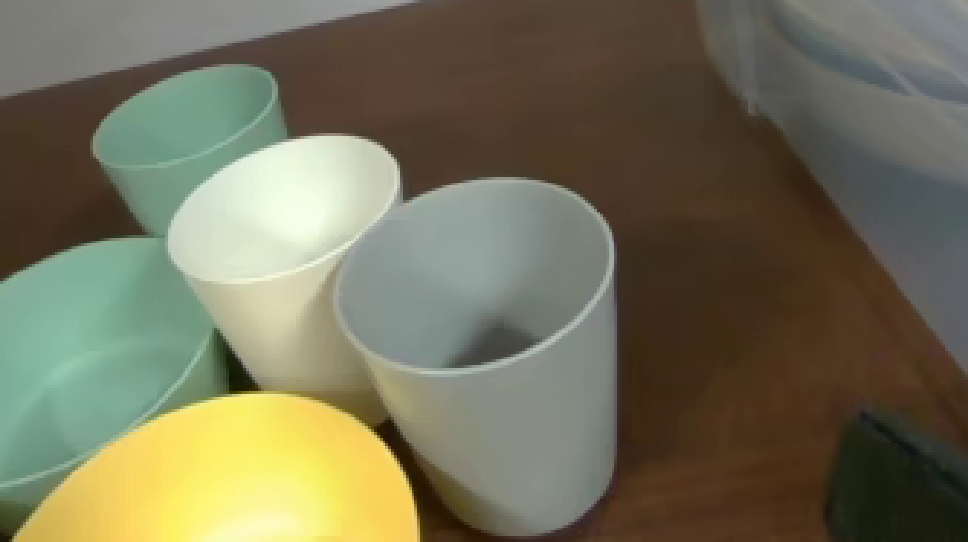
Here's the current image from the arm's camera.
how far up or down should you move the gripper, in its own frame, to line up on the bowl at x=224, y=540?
down by 0.169 m
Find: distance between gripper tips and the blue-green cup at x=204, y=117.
roughly 0.327 m
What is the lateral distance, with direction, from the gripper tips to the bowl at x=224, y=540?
left by 0.051 m
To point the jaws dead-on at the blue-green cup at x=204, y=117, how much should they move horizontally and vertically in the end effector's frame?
left by 0.082 m, then down by 0.102 m
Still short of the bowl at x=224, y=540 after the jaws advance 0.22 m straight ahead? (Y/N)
N
